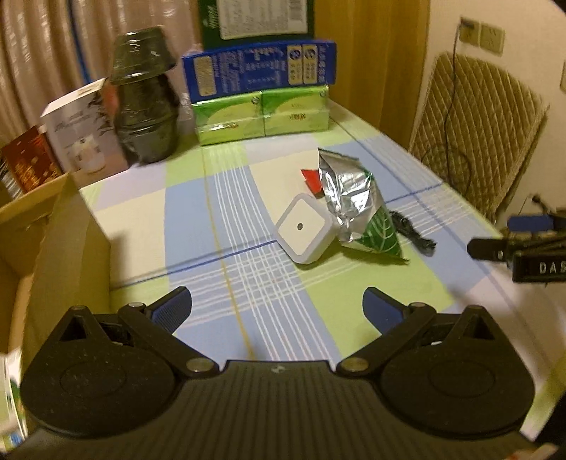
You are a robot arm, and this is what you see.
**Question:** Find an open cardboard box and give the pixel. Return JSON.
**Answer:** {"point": [67, 244]}

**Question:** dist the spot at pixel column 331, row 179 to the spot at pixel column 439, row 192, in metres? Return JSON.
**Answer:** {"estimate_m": 0.197}

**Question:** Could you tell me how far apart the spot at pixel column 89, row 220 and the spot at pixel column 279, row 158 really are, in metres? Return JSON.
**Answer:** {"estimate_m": 0.319}

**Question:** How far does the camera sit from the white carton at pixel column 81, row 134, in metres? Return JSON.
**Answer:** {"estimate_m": 0.367}

